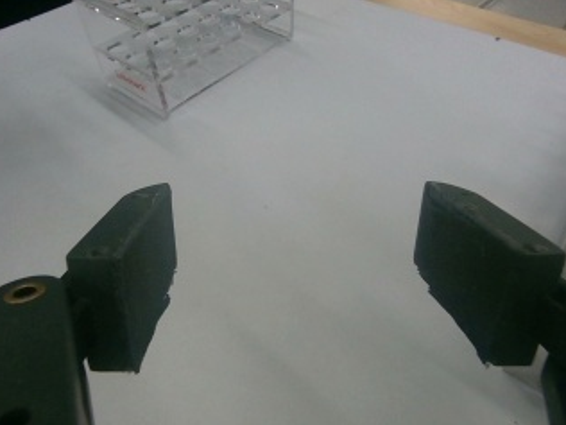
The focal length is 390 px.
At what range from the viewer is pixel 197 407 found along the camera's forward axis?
0.165 metres

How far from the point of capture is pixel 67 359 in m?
0.052

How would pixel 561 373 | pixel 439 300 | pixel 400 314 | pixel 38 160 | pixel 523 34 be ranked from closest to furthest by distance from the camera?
pixel 561 373 → pixel 439 300 → pixel 400 314 → pixel 38 160 → pixel 523 34

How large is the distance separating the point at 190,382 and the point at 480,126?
252 millimetres

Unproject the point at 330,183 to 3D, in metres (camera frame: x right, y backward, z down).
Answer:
(0.030, -0.247, -0.018)

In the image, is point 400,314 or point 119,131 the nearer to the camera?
point 400,314

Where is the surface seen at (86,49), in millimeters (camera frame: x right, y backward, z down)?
(-186, -359, -154)

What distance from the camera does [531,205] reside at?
0.234 meters

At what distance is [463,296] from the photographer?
0.086 m

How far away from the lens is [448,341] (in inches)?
7.20

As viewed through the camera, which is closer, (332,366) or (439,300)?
(439,300)

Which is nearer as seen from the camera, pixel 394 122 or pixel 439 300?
pixel 439 300

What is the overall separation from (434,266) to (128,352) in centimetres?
7.1

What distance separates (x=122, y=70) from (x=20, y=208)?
0.127 metres

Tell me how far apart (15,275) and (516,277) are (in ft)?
0.761

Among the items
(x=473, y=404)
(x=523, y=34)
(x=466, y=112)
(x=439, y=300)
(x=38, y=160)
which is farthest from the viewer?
(x=523, y=34)

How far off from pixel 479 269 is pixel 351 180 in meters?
0.171

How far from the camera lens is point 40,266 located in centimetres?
20.9

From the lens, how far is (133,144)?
0.272m

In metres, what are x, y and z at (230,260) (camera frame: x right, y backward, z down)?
(-0.029, -0.212, 0.026)

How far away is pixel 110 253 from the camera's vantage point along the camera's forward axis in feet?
0.224

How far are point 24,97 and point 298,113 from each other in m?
0.226

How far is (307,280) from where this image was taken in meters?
0.204
